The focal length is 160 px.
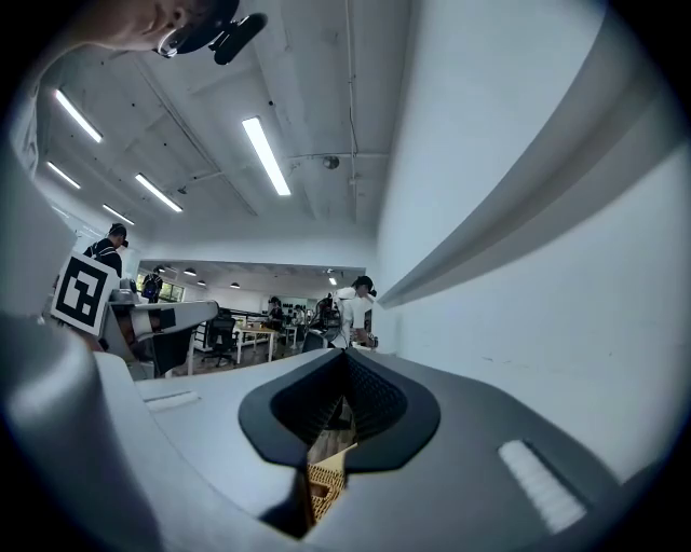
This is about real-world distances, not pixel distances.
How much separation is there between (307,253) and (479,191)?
3.005 meters

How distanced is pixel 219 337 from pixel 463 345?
3354mm

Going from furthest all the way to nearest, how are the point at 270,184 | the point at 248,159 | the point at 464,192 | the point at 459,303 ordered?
1. the point at 270,184
2. the point at 248,159
3. the point at 459,303
4. the point at 464,192

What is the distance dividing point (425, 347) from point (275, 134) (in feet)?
9.605

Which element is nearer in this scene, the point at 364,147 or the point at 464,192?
the point at 464,192

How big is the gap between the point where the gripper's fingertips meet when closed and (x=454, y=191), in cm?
71.3

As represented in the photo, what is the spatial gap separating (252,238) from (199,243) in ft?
5.644

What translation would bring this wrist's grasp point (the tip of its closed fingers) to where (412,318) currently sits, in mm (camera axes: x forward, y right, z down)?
(1263, 595, 385)

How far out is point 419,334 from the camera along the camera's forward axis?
1.188 meters

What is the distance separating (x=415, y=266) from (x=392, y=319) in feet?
4.352

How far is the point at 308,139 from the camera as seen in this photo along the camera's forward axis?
1.770 m

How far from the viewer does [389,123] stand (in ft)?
4.493

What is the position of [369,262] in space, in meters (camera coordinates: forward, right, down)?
(3.018, 0.419, -0.138)

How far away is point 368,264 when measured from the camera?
3009mm

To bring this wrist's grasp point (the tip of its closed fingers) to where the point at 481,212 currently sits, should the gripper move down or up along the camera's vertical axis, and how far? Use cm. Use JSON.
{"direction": "up", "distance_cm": 24.4}

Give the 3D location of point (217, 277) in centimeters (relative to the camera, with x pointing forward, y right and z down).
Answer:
(492.2, -464.1, 28.0)

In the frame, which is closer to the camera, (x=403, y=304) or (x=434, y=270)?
(x=434, y=270)

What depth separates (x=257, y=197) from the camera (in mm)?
2930

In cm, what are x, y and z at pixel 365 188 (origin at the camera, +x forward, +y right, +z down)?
(232.4, 27.6, -124.9)

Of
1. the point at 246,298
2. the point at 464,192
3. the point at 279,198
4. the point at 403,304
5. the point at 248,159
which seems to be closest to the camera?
the point at 464,192

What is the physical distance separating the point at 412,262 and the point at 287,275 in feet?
15.066

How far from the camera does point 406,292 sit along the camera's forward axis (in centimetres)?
160.4

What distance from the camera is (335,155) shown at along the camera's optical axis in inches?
66.96

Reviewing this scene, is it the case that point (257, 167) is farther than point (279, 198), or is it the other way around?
point (279, 198)

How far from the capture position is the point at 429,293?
1.089 m

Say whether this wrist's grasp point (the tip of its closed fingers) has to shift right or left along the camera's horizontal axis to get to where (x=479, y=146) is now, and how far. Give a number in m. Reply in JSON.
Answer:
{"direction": "right", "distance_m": 0.425}

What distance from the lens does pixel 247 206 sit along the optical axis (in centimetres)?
313.7
